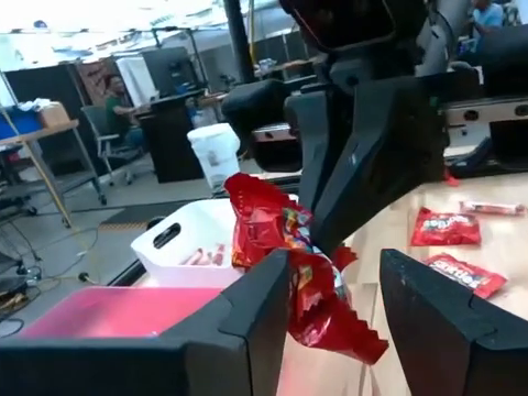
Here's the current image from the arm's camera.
Q: With x growing to the right, is centre_x minus the pink basket at [100, 311]'s x greater than zero?
A: yes
Q: Splitting the image down the middle, would the left piece hold more or less of the pink basket at [100, 311] than the right piece?
A: more
